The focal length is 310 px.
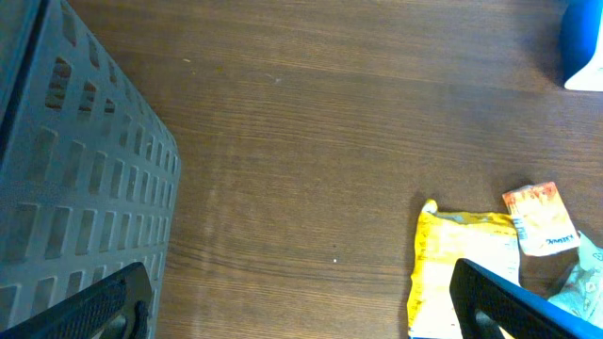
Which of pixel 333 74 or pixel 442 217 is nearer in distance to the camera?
pixel 442 217

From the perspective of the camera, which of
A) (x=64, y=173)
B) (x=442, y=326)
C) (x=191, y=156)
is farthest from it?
(x=191, y=156)

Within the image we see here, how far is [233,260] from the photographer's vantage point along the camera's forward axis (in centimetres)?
36.2

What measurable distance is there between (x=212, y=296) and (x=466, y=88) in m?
0.418

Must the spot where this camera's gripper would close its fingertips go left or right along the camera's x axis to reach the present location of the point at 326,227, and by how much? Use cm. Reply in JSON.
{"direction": "right", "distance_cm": 3.0}

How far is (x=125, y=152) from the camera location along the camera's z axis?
241 mm

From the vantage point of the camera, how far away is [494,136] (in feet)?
1.290

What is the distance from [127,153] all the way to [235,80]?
0.204 metres

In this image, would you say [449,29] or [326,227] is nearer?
[326,227]

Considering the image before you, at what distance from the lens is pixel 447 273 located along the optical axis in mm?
338

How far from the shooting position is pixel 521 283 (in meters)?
0.355

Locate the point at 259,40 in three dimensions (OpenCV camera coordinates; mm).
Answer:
(-59, -180, 423)

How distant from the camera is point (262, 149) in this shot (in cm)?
39.0

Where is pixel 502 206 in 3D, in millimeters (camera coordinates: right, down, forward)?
(248, 45, 374)

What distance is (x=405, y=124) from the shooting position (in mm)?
397

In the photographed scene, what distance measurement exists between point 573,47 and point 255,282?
1.638 ft

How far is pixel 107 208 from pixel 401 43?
400mm

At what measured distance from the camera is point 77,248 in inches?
7.41

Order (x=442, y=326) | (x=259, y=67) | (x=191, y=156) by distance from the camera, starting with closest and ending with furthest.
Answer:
(x=442, y=326), (x=191, y=156), (x=259, y=67)

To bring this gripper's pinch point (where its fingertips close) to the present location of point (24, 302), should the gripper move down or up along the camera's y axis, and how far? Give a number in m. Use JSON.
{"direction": "down", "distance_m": 0.031}

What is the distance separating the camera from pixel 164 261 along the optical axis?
0.358m

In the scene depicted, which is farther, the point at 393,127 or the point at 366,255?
the point at 393,127

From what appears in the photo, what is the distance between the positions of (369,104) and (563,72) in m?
0.271

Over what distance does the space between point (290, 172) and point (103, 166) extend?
0.700ft

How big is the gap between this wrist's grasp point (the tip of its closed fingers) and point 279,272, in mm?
278

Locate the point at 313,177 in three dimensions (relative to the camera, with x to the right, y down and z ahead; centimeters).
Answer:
(1.4, 0.9, 38.2)

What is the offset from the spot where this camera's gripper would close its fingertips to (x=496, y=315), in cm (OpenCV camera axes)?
(4.9, 0.2, -2.1)
